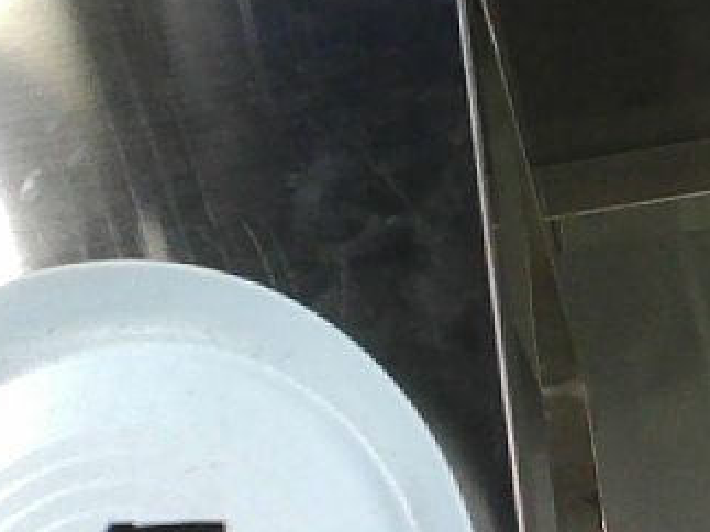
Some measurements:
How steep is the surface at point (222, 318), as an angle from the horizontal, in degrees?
55
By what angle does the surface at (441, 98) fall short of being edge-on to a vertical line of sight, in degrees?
90
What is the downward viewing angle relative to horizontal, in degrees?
62
